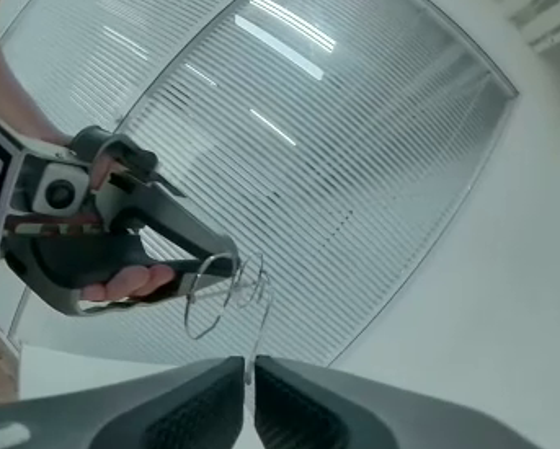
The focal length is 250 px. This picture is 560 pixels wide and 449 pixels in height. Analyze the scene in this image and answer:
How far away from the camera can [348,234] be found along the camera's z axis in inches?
29.85

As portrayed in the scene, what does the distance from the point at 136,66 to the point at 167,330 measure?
3.054 ft

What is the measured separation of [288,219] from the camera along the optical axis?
755 mm

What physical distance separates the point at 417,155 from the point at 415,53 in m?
0.398

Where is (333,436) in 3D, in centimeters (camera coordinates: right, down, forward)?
(1.6, 5.8, 5.5)

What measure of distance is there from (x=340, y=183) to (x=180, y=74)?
0.640 metres

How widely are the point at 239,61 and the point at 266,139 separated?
0.292 meters

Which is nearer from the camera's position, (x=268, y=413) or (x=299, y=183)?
(x=268, y=413)

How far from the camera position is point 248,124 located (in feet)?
2.435

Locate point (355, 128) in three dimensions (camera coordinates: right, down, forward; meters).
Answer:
(0.242, -0.306, 0.757)

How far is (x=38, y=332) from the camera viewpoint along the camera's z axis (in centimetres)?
69.4

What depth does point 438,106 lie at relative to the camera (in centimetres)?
75.7

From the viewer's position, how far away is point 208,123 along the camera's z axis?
73.6 cm

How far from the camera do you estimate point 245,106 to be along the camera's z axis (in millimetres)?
740

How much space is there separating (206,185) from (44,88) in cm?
81.3

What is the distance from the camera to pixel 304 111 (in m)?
0.750

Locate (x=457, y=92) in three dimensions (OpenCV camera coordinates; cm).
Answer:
(65.6, -48.0, 76.0)

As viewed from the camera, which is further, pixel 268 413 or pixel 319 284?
pixel 319 284

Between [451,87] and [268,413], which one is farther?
[451,87]

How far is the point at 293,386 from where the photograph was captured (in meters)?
0.073

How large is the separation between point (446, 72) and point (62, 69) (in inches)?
57.38
